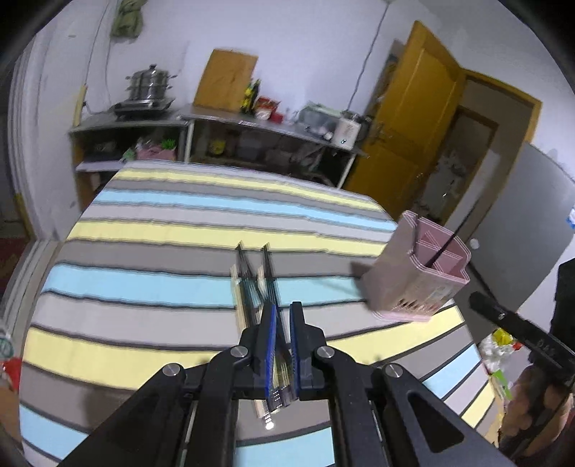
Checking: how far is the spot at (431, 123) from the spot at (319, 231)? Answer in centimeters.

176.7 centimeters.

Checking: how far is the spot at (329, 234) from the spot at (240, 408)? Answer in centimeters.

35.2 centimeters.

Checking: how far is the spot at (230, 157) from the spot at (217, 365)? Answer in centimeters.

153.9 centimeters.

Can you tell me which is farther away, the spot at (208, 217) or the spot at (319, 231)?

The spot at (319, 231).

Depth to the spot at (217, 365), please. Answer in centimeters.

6.9 centimeters.

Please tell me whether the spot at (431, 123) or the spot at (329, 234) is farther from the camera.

The spot at (431, 123).

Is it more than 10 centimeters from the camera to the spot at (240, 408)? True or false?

True.

